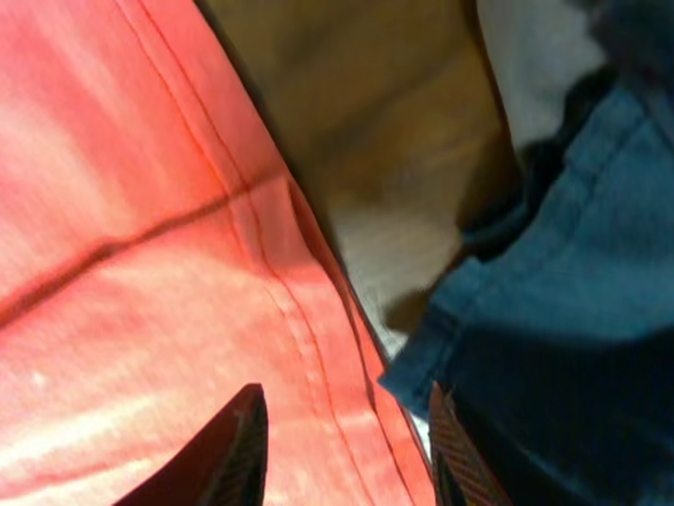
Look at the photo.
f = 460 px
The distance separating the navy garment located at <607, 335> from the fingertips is 0.088 m.
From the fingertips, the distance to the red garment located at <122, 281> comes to 0.091 m.
